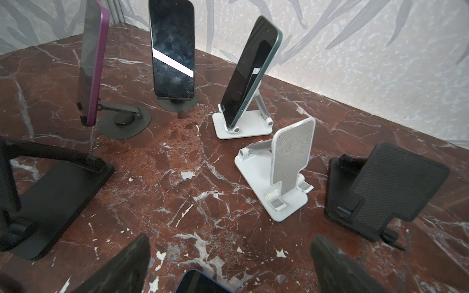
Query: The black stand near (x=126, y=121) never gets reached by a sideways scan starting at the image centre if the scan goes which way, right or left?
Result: right
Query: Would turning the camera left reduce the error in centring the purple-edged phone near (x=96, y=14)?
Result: yes
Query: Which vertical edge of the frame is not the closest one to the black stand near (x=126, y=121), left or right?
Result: right
